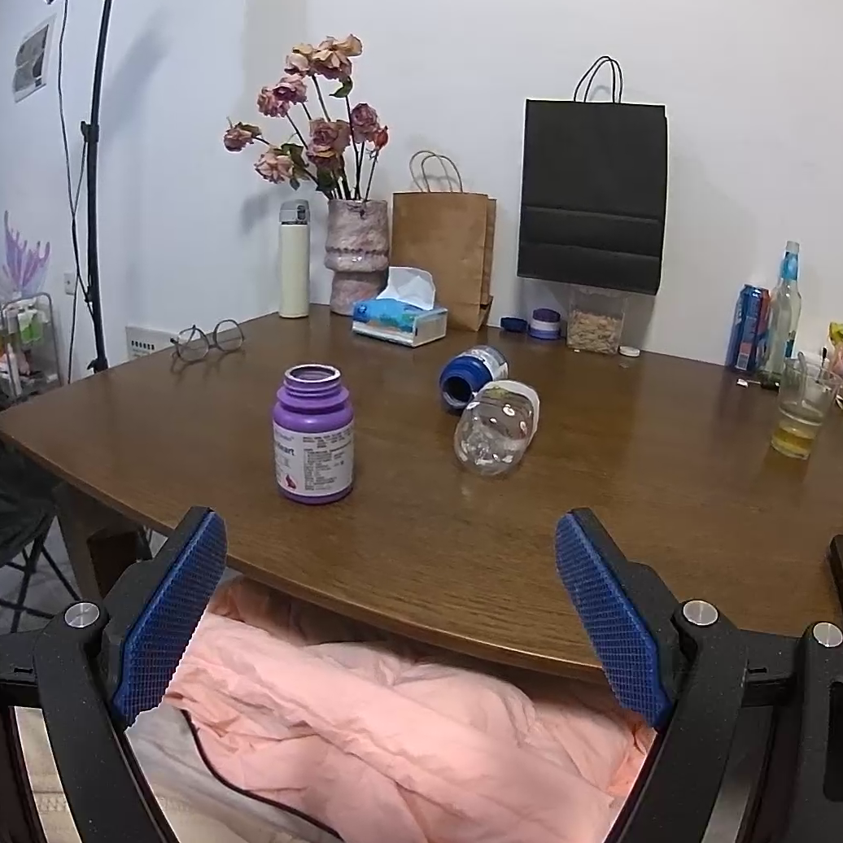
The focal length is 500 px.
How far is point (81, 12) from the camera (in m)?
1.243
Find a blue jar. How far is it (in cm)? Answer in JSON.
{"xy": [482, 364], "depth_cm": 54.8}
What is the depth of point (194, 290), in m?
1.329
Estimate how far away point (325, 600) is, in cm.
28.7
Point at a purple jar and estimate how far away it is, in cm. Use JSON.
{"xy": [315, 412], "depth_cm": 36.0}
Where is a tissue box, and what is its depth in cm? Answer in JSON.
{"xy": [387, 320], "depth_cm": 82.4}
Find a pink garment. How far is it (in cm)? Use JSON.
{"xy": [446, 771], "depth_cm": 19.2}
